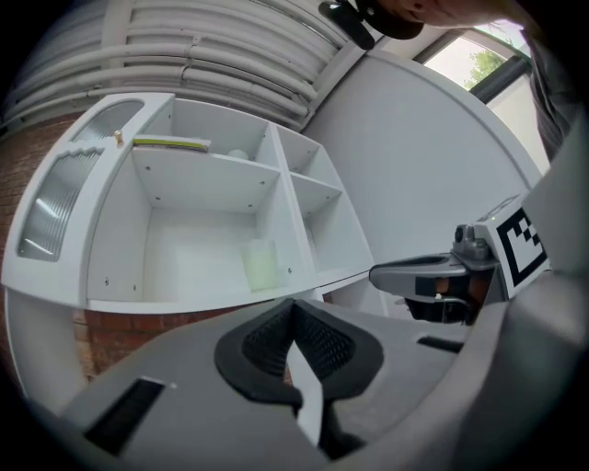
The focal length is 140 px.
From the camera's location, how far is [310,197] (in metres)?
0.531

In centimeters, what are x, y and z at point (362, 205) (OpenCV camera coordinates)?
(44.1, -18.9, 84.5)

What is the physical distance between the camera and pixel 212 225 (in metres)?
0.448

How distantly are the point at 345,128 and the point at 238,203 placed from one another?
1.052m

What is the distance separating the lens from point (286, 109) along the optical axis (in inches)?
36.56

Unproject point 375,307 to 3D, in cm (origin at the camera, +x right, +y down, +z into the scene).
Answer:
(27.8, 25.1, 40.3)

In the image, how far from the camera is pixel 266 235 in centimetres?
45.7

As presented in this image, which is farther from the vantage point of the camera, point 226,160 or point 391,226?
point 391,226

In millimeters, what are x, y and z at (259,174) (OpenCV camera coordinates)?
(-97, -169, 366)

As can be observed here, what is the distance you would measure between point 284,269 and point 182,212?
401mm

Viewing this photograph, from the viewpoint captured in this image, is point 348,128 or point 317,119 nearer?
point 348,128

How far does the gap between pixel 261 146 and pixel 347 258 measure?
57.7 cm

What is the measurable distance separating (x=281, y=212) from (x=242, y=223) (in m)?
0.220

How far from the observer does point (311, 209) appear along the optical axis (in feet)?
2.049

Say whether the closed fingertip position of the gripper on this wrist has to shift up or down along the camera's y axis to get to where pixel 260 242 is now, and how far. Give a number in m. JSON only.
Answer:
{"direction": "up", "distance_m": 0.038}

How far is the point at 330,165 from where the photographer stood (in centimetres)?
60.3

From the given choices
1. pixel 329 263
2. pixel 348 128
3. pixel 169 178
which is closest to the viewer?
pixel 169 178

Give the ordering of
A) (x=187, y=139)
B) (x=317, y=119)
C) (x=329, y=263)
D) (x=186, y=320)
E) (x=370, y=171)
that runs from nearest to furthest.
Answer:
1. (x=187, y=139)
2. (x=186, y=320)
3. (x=329, y=263)
4. (x=370, y=171)
5. (x=317, y=119)

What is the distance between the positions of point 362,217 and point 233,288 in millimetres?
821

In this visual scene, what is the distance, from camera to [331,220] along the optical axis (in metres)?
0.587

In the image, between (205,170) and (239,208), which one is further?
(239,208)

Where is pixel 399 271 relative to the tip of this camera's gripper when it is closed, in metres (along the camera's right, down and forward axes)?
(0.100, -0.015, 0.010)

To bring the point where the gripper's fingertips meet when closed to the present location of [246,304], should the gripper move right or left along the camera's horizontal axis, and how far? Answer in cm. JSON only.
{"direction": "left", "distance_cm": 8.5}

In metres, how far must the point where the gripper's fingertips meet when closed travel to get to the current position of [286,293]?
0.147

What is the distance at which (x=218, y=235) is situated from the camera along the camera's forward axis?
45.0 cm

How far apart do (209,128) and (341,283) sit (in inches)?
28.56

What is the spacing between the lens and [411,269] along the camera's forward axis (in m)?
0.113
